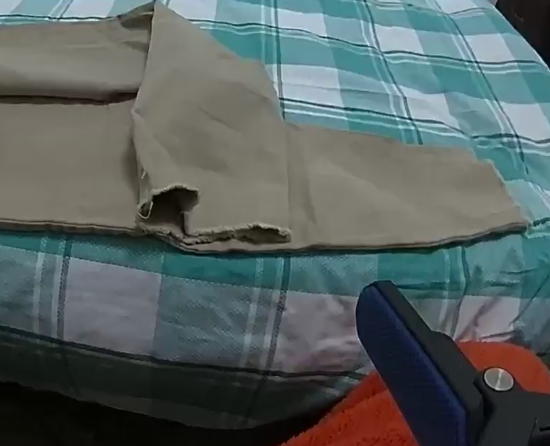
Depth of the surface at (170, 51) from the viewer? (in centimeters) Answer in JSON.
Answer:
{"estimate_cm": 45.9}
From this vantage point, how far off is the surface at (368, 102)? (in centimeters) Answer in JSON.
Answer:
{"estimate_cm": 54.8}
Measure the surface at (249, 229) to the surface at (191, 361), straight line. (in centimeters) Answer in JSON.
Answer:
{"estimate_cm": 12.0}
